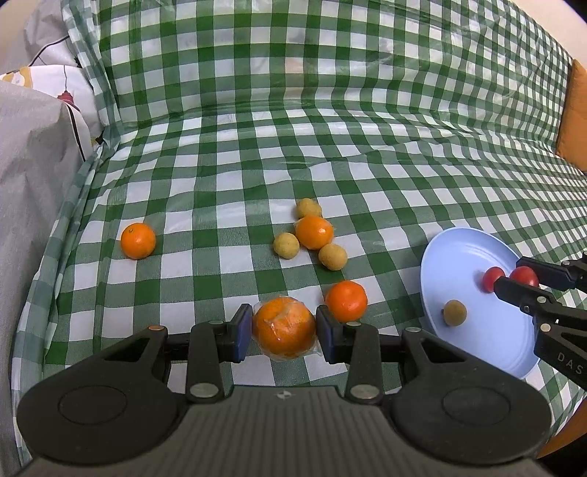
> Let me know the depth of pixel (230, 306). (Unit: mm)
246
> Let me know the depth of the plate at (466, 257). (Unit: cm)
29.3
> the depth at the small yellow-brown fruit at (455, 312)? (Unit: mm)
227
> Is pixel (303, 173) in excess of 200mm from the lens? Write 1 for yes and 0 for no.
1
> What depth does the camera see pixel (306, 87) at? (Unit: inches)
17.8
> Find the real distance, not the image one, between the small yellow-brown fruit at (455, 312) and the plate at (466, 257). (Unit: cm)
10.3
